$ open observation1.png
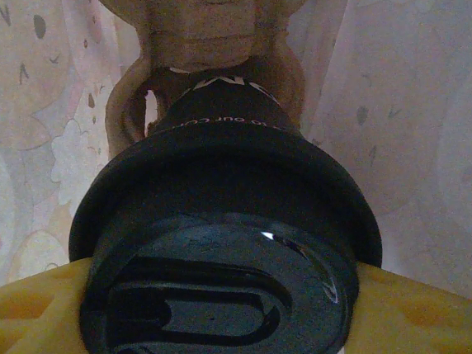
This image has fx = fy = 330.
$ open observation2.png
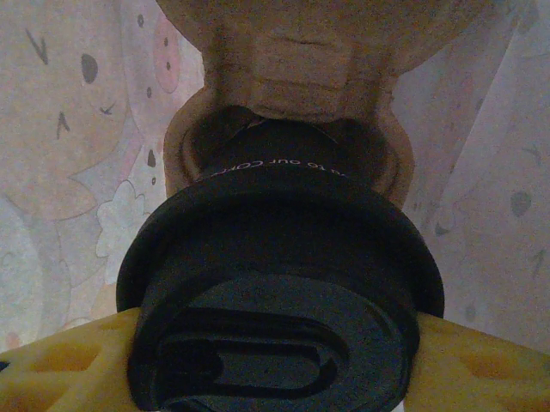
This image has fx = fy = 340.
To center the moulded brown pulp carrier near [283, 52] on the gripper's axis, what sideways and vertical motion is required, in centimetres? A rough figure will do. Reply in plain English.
Translate 0 centimetres to the right and 7 centimetres up.
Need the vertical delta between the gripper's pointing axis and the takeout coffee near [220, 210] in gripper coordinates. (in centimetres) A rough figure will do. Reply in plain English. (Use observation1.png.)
Roughly 4 centimetres up.
